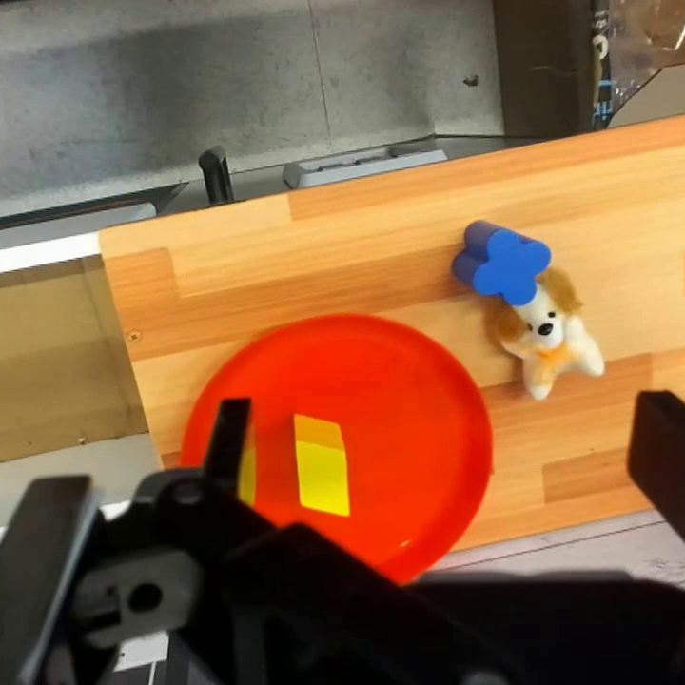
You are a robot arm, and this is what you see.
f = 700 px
Q: In the real world, how wide is the blue flower-shaped block in centimetres? Digits only.
A: 4
Q: how far away is the blue flower-shaped block near column 508, row 266 from the small toy dog near column 556, row 343
Answer in centimetres. Digits only.
A: 5
Q: The blue flower-shaped block is how far from the camera in centimetres? Digits only.
A: 36
